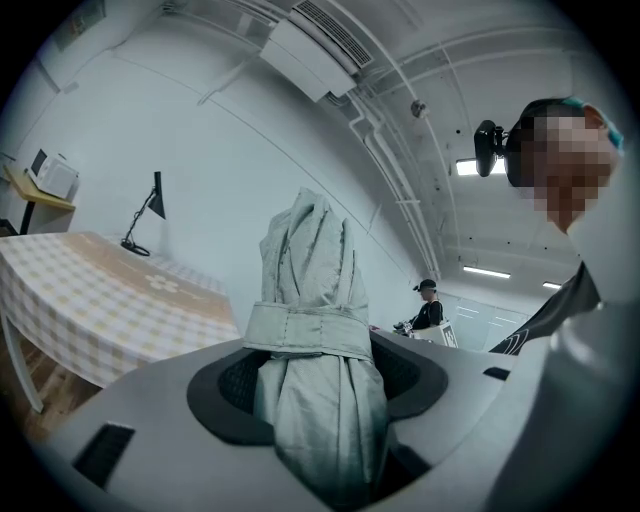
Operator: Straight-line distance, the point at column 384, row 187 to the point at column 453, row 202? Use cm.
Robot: My estimate is 115.3 cm.
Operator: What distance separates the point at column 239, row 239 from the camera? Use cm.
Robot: It's about 123.2 cm away.
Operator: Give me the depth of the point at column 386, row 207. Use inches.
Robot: Roughly 97.7 in from the viewpoint.
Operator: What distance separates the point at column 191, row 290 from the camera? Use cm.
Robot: I'd estimate 66.8 cm.
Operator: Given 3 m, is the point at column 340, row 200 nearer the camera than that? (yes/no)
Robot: Yes
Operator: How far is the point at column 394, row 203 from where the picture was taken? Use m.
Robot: I'd estimate 2.637 m.
